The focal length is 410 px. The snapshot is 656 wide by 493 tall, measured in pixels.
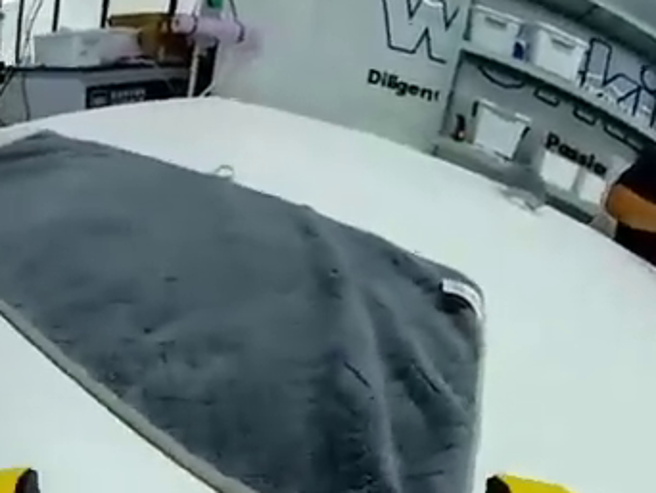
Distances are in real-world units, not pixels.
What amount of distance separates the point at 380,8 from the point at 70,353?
2.89 metres

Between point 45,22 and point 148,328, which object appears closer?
point 148,328

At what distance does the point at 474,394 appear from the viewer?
0.26 m

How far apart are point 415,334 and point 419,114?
8.541 feet

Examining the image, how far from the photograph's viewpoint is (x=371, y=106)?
8.887 feet

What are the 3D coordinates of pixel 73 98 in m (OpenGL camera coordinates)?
(-1.444, 0.922, -1.929)

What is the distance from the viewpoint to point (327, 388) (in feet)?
0.74

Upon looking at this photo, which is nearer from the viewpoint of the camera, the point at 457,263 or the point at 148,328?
the point at 148,328

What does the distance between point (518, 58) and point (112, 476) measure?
2504 mm

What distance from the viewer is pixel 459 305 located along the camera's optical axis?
348 mm

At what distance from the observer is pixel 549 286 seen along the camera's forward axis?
493mm

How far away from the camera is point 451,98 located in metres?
2.53

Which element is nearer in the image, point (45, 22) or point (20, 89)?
point (20, 89)

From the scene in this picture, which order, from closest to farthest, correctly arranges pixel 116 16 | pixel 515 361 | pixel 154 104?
pixel 515 361, pixel 154 104, pixel 116 16

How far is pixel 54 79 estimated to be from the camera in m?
1.90

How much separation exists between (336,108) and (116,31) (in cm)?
159.9

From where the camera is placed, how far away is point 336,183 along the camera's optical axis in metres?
0.63

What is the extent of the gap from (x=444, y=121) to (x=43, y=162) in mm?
2544

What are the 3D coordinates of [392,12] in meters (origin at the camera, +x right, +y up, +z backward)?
(0.500, 1.621, -2.452)

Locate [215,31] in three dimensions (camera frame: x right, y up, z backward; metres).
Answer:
(-0.636, 1.353, -2.189)

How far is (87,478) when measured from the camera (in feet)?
0.46

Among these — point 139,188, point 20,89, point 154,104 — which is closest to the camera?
point 139,188

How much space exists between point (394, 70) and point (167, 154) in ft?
7.85
